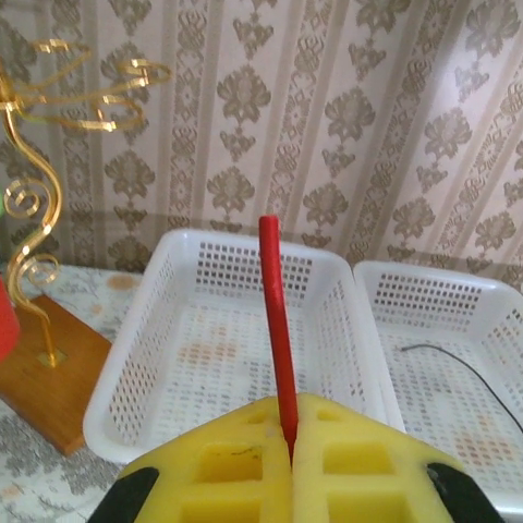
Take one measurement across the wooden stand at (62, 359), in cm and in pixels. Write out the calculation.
Actual size ≈ 12.5 cm
Edge pixels: (21, 416), (86, 326)
Apparent size = √((86 − 21)² + (416 − 326)²) = 111 px
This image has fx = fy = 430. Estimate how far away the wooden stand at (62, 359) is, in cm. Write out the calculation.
Distance from the camera = focal length × actual size ÷ apparent size = 430 × 12.5 ÷ 111 = 48.4 cm
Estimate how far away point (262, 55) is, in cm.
51.4
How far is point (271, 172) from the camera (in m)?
0.601
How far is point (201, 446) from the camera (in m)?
0.071
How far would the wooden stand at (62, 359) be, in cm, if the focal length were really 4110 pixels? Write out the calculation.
Distance from the camera = focal length × actual size ÷ apparent size = 4110 × 12.5 ÷ 111 = 462.8 cm
